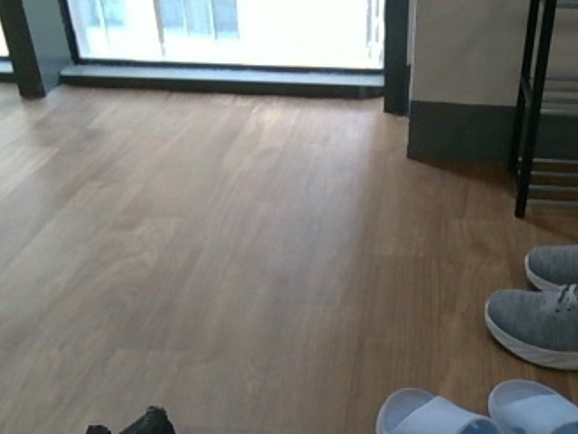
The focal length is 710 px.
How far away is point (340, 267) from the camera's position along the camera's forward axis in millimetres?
1024

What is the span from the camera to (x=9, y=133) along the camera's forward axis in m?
1.54

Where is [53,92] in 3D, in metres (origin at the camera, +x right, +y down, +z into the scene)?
(-0.535, -0.282, 1.753)

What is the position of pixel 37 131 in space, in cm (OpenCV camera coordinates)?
(-50.2, -16.9, 153.6)

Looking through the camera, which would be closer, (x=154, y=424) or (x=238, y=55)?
(x=154, y=424)

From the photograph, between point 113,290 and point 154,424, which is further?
point 113,290

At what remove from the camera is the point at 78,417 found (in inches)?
31.02

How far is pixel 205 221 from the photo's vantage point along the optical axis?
46.20 inches

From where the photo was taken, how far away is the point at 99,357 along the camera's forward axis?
0.88 m

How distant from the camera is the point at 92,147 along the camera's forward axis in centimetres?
145.5

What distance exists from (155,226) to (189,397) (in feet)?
1.38

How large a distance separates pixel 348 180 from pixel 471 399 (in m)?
0.58

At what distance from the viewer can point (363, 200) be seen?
1.21 metres

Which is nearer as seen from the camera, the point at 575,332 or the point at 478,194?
the point at 575,332

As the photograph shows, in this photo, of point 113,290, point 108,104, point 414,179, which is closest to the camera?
point 113,290

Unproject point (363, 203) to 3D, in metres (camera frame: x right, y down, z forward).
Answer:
(0.128, -0.021, 1.192)

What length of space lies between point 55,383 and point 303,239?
0.42 meters

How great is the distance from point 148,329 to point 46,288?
0.19 metres

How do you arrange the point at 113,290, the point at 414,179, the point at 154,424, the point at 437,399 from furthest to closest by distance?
the point at 414,179 > the point at 113,290 > the point at 437,399 > the point at 154,424

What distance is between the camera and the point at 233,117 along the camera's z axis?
5.138 feet

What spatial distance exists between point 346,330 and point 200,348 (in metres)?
0.18

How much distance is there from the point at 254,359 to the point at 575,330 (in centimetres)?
38.6

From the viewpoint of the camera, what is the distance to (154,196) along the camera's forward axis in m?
1.26
